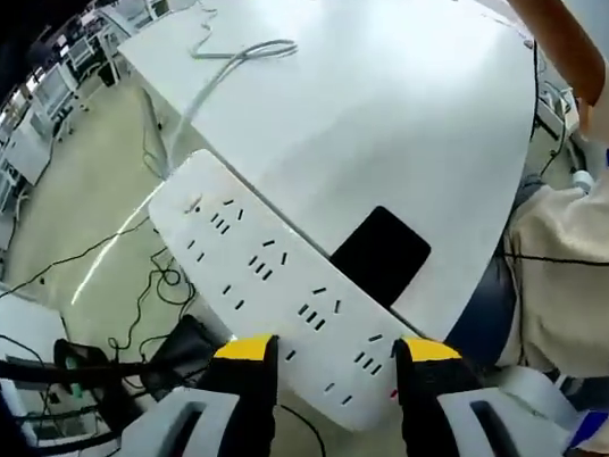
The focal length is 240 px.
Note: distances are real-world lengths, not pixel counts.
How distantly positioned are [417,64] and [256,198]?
0.288 m

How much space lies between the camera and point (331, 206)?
166 millimetres

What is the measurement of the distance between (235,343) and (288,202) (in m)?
0.104

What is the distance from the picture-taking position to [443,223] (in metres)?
0.156

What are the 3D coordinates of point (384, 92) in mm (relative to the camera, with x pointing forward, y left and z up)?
(214, -81, 145)

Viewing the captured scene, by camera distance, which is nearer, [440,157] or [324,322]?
[324,322]

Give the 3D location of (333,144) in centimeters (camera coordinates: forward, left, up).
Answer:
(18.7, -2.3, 6.9)

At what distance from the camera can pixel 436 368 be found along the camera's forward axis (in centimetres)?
6.6

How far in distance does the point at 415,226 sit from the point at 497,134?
0.589 ft

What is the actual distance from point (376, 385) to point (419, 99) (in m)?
0.266

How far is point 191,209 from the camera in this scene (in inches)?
6.28

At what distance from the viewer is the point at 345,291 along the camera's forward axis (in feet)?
0.429

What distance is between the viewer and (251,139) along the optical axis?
0.640 feet

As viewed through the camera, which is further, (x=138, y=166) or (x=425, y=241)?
(x=138, y=166)

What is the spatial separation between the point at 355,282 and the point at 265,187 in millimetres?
94

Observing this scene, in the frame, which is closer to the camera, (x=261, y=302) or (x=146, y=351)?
(x=261, y=302)

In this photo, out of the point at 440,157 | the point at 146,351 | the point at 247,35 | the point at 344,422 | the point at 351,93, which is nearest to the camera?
the point at 344,422

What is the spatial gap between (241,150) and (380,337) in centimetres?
17.4

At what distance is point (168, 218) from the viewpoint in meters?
0.160

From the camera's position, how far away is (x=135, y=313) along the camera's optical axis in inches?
34.33

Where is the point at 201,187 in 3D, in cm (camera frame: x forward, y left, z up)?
(16.5, 7.7, 3.0)

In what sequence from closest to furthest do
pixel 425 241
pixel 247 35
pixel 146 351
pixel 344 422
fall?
1. pixel 344 422
2. pixel 425 241
3. pixel 247 35
4. pixel 146 351

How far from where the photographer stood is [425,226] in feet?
0.513
